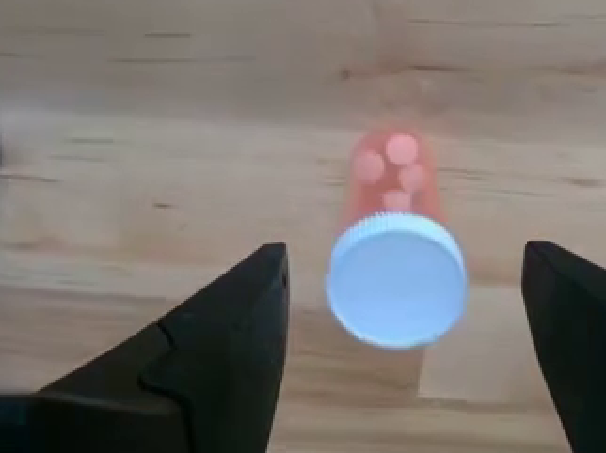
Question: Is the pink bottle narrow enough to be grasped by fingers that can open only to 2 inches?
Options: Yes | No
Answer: Yes

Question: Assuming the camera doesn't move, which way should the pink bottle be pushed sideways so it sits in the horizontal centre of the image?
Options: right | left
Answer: left

